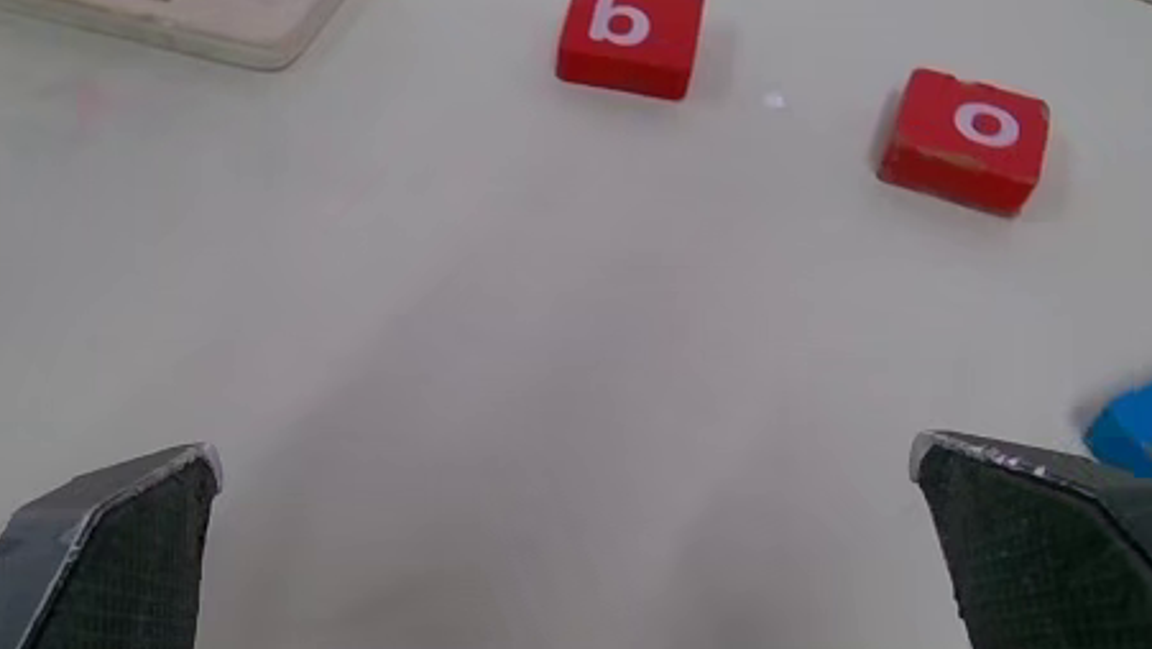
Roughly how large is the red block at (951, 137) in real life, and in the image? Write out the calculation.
Real span ≈ 2.9 cm
Endpoints: (896, 121), (1041, 163)
Span in the image = sqrt((1041 - 896)^2 + (163 - 121)^2) = 151 px
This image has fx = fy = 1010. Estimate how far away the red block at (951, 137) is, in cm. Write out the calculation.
Depth = focal length * real span / span in the image = 1010 * 2.9 / 151 = 19.4 cm
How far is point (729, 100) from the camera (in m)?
0.218
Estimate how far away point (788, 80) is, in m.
0.222
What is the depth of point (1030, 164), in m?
0.199
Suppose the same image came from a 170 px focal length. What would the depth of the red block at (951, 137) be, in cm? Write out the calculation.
Depth = focal length * real span / span in the image = 170 * 2.9 / 151 = 3.3 cm
